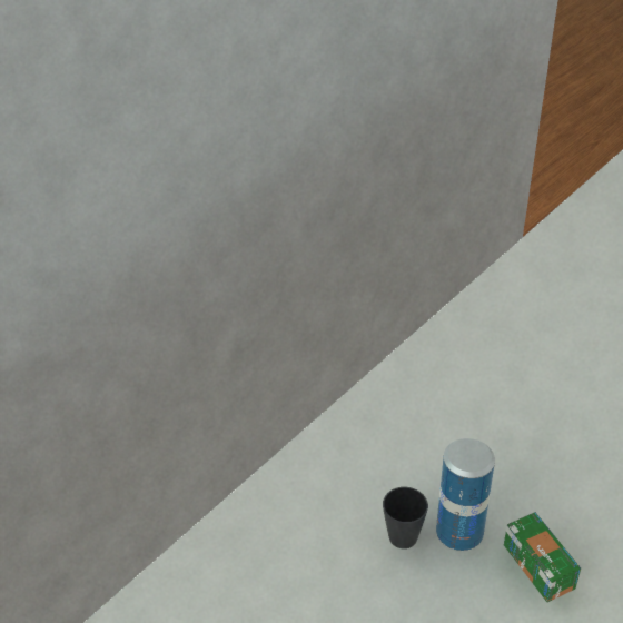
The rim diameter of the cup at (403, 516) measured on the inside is 0.046 metres.
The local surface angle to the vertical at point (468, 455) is 90°.
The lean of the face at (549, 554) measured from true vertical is 90°.
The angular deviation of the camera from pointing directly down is 48°.
